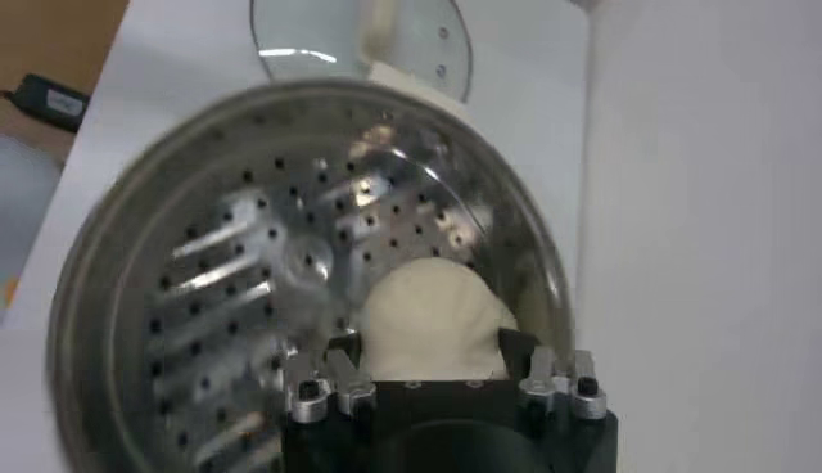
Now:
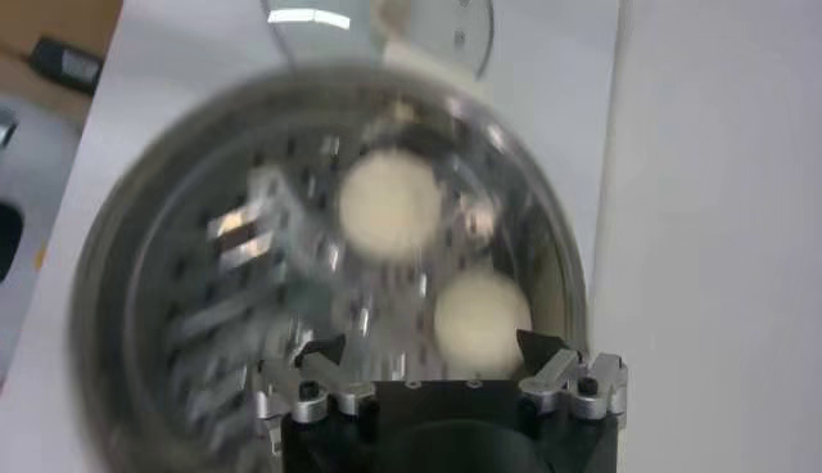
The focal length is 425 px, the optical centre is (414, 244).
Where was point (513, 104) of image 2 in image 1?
[493, 133]
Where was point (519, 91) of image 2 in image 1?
[499, 121]
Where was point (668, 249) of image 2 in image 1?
[648, 269]
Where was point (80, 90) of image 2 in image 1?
[64, 128]
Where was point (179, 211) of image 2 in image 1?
[165, 226]
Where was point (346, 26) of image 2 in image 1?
[332, 61]
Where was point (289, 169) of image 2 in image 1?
[277, 186]
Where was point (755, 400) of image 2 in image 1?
[743, 413]
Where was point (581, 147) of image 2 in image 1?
[559, 173]
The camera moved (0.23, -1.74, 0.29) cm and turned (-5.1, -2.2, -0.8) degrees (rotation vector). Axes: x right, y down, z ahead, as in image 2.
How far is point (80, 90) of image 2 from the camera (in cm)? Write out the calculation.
In image 1: (64, 128)
Lens distortion: small
With the camera's turn undone = (64, 128) rotated by (5.1, 2.2, 0.8) degrees = (83, 86)
Disparity in y = 86 - 90 = -4 px, too small to triangulate
Estimated depth: about 104.0 cm
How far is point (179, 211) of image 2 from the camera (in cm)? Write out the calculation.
In image 1: (165, 226)
Lens distortion: small
With the camera's turn undone = (165, 226) rotated by (5.1, 2.2, 0.8) degrees = (185, 185)
Disparity in y = 185 - 211 = -26 px
Pixels from centre = 185 - 244 = -59 px
Depth = (focal length * move down - pixels from centre * move ahead) / disparity = (425 * (-1.74) - (-59) * 0.29) / (-26) = (-739.5 - (-17.11)) / (-26) = -722.39 / (-26) = 27.8 cm
